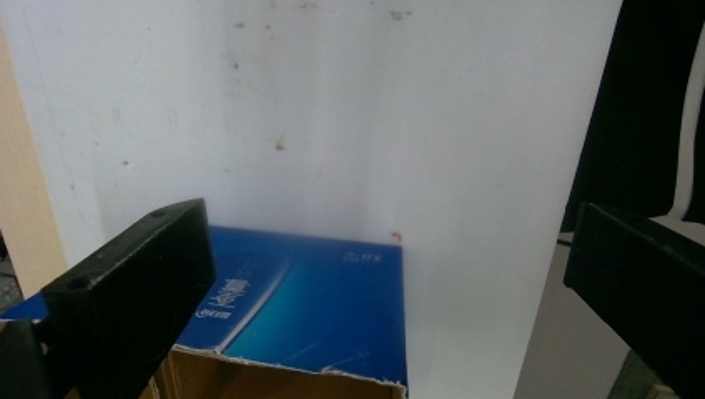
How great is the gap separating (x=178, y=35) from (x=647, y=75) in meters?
0.438

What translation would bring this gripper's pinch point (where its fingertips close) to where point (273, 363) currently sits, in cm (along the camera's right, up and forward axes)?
(-5.4, -8.3, 8.6)

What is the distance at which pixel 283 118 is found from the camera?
314 millimetres

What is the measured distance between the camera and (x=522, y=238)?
33.1 cm

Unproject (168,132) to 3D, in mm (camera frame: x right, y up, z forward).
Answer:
(-168, 62, 329)

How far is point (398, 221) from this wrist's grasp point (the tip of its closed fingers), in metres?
0.227

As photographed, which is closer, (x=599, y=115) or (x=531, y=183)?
(x=531, y=183)

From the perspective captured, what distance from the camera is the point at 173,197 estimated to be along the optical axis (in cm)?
35.1

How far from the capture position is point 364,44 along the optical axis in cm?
28.7

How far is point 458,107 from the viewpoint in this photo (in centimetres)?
29.7

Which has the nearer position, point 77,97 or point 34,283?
point 77,97

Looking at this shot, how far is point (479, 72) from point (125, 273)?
28.7cm

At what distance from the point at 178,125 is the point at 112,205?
0.118m

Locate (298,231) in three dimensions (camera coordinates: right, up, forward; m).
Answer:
(-0.053, -0.031, 0.351)

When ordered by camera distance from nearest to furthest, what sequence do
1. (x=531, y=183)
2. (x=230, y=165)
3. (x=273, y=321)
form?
(x=273, y=321), (x=531, y=183), (x=230, y=165)

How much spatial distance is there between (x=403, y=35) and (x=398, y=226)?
164 mm

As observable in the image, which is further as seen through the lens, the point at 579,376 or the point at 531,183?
the point at 579,376

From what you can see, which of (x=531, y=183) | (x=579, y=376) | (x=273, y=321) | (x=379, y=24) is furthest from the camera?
(x=579, y=376)

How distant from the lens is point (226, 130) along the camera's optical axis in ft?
1.057

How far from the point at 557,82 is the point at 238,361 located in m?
0.302

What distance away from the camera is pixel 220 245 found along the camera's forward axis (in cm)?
32.3

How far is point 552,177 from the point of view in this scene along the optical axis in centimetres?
30.9

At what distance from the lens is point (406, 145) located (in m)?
0.312

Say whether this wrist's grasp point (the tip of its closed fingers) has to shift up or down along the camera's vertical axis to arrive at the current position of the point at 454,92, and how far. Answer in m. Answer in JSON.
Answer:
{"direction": "up", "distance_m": 0.095}

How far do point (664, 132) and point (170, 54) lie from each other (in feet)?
1.581

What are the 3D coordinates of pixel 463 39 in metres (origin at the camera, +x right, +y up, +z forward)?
(0.085, 0.125, 0.279)

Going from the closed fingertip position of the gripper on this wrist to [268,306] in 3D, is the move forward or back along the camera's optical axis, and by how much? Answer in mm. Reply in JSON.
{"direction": "forward", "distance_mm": 133}
